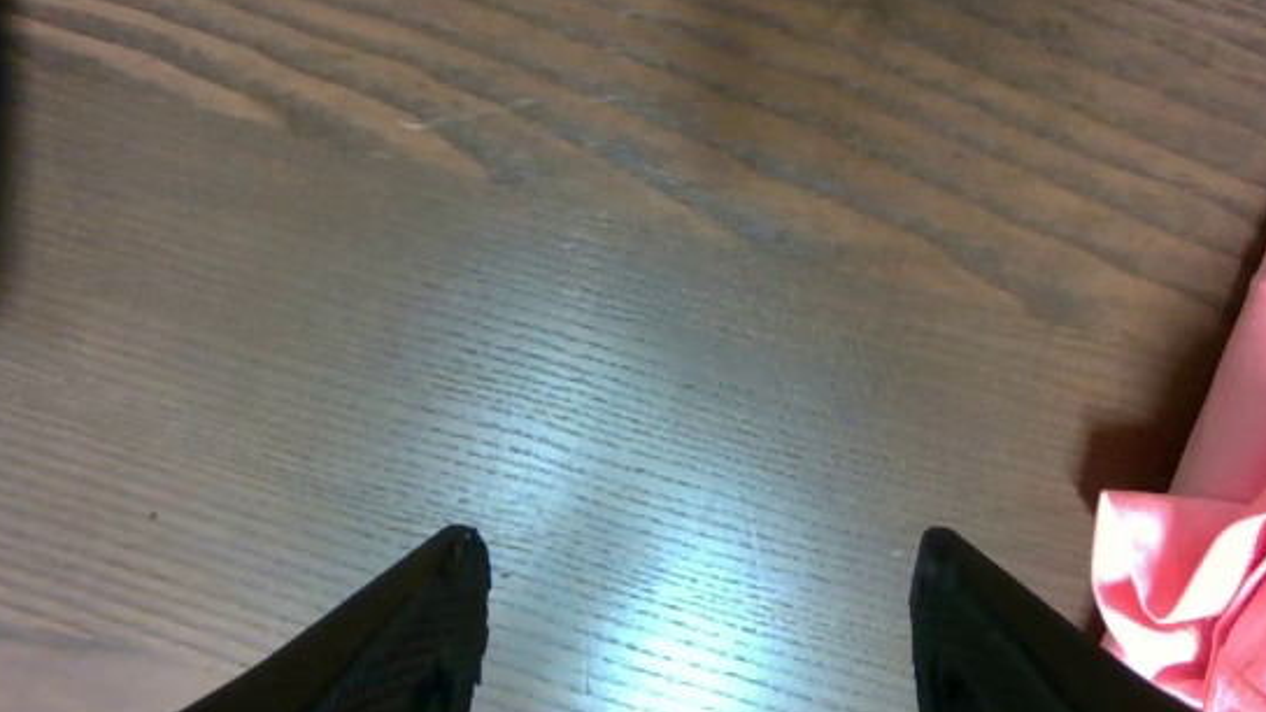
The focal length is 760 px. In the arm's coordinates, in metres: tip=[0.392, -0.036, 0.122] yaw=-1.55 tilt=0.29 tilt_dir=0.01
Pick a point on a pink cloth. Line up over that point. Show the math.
Pink cloth: pixel (1257, 568)
Going straight down, the gripper lands at: (684, 340)
Error right in the picture ≈ 0.142 m
Error up in the picture ≈ -0.047 m
Picture right, in the arm's axes = (cos(yaw), sin(yaw)) = (cos(-1.55), sin(-1.55)) = (0.021, -1.000)
Picture up, in the arm's axes = (-sin(yaw), cos(yaw)) = (1.000, 0.021)
Move = error right × picture right + error up × picture up = 0.142 × (0.021, -1.000) + (-0.047) × (1.000, 0.021) = (-0.044, -0.143) m
Goal = tip + move = (0.392, -0.036) + (-0.044, -0.143) = (0.348, -0.179) m
Length of the move = √((-0.044)² + (-0.143)²) = 0.150 m
Already lined up (within 0.02 m)? 0.150 ≥ 0.02, so no
